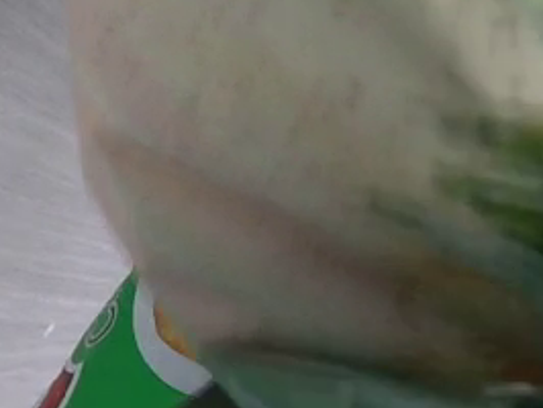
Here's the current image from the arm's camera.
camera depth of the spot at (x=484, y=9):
0.06 m.
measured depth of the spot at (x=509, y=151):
0.06 m.
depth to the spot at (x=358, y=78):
0.06 m.
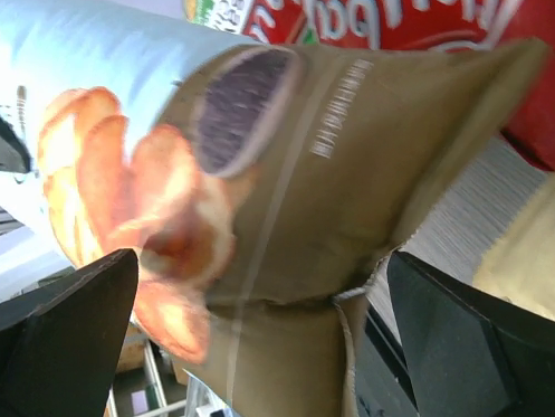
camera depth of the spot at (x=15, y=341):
0.08 m.
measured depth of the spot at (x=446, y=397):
0.10 m.
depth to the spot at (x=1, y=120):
0.20 m.
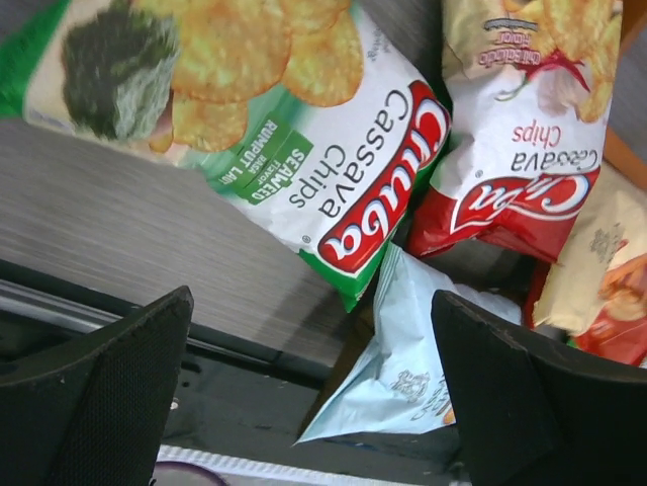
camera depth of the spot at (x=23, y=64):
0.16 m.
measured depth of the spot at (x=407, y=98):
0.23 m.
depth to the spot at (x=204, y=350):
0.35 m.
